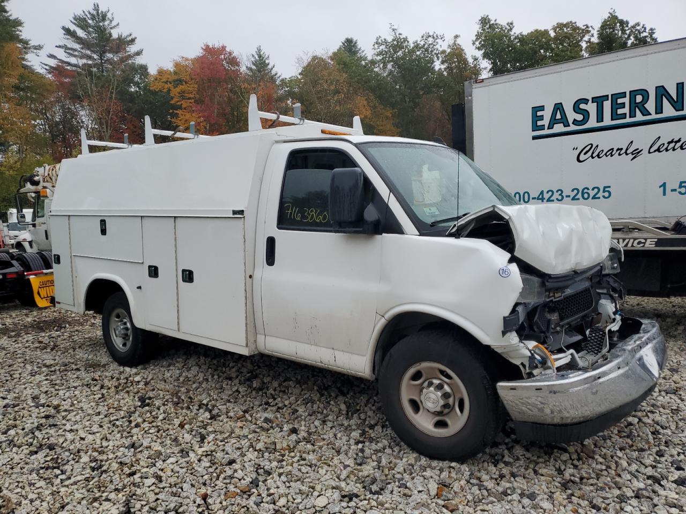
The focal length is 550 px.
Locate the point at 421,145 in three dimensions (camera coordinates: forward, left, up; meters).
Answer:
(4.46, -0.63, 0.90)

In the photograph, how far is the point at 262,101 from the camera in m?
29.1

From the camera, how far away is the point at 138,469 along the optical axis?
12.1 feet

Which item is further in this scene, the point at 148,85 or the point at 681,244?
the point at 148,85

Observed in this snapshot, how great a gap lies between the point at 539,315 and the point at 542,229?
52cm

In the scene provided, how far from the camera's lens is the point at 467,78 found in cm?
3641

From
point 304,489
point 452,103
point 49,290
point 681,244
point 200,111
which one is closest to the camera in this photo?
point 304,489

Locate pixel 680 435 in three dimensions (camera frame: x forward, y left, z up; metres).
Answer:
(3.92, -2.40, -1.27)

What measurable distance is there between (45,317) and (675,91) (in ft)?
31.3

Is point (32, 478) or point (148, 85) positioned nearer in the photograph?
point (32, 478)

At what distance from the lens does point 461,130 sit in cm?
825

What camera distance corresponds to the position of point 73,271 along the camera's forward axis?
620 centimetres

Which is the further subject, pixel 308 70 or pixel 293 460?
pixel 308 70

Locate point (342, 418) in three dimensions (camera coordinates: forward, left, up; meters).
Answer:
(4.38, 0.00, -1.28)

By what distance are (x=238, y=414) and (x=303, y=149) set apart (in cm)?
221

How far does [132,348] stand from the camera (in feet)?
18.8

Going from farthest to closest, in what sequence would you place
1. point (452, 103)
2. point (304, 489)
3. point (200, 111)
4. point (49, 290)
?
point (452, 103), point (200, 111), point (49, 290), point (304, 489)

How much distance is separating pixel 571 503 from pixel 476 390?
2.64ft

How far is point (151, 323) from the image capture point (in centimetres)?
537

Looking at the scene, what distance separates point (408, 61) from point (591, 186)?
34746 mm

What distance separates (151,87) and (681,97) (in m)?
31.1

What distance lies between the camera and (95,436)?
4.18 meters

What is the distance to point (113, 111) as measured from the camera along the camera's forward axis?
3459 centimetres
